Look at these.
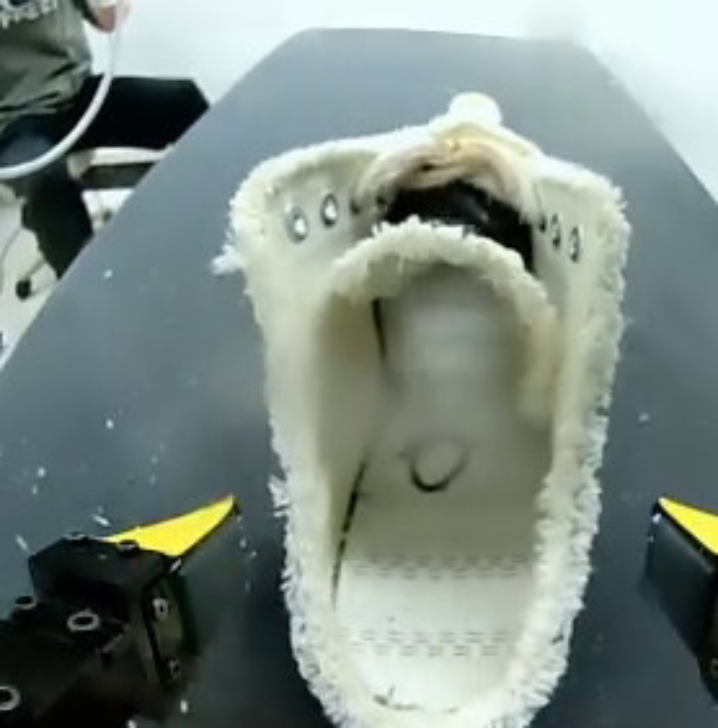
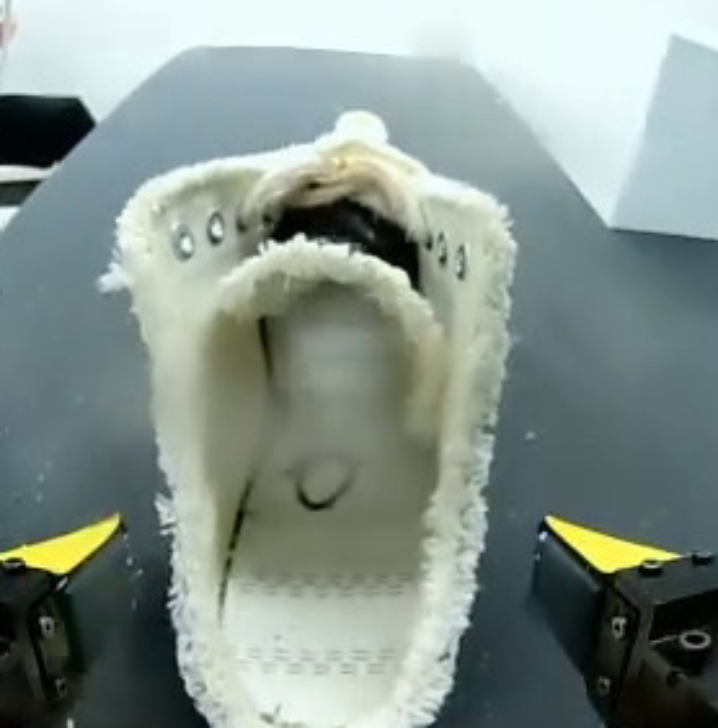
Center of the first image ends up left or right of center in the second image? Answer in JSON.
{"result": "left"}
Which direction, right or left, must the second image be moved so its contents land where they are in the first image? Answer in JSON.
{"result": "right"}
